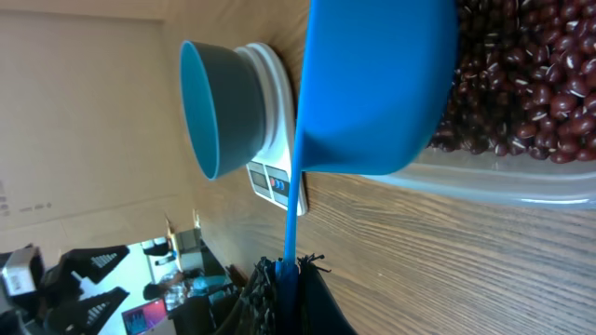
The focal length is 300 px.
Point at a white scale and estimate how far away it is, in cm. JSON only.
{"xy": [270, 167], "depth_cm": 41.2}
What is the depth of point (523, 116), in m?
0.122
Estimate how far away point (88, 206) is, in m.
1.015
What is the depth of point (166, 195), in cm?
113.8
